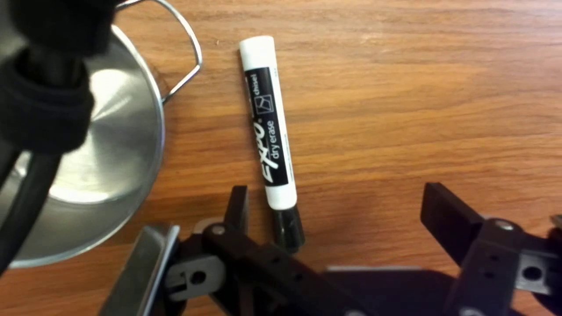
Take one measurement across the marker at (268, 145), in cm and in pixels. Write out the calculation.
Actual span ≈ 1.6 cm
Opposite edges: (258, 147), (288, 142)
Span in pixels = √((288 - 258)² + (147 - 142)²) = 30 px
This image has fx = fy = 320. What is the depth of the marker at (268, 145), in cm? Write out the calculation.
Distance = focal length × actual span / span in pixels = 320 × 1.6 / 30 = 17.1 cm
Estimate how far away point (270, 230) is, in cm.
19.3
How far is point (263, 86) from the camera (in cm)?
16.3
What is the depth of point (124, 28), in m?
0.16
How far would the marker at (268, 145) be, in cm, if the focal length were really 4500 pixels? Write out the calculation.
Distance = focal length × actual span / span in pixels = 4500 × 1.6 / 30 = 240.0 cm
